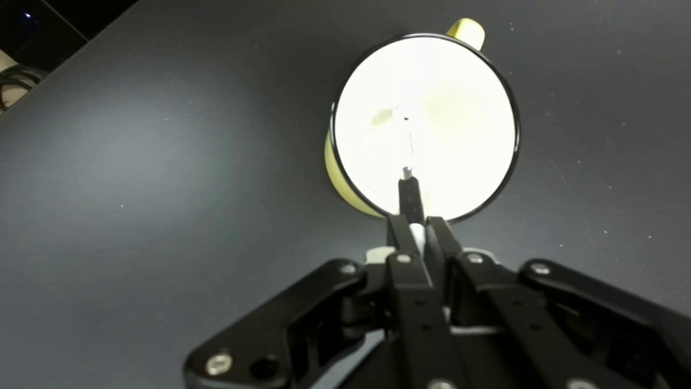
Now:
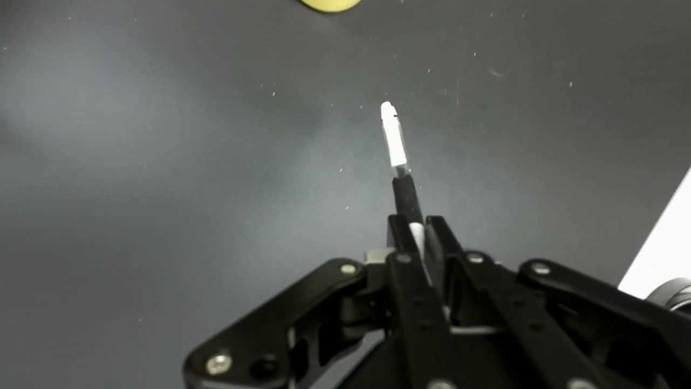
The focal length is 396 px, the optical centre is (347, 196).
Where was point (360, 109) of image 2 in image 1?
hidden
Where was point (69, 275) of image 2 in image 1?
out of view
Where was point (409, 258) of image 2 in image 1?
on the gripper
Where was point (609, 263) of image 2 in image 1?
out of view
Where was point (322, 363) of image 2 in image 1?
on the gripper
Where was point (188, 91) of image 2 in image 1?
[167, 305]
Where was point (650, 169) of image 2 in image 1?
out of view
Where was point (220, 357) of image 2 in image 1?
on the gripper
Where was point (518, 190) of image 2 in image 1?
out of view
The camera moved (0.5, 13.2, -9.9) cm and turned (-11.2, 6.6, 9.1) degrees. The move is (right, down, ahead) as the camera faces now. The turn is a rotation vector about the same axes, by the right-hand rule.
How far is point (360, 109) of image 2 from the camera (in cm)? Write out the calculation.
Match in image 1: hidden, so can't triangulate
Depth by eye ≈ 39.2 cm
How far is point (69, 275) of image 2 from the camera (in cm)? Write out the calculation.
Match in image 1: out of view, so can't triangulate
Depth by eye ≈ 33.5 cm
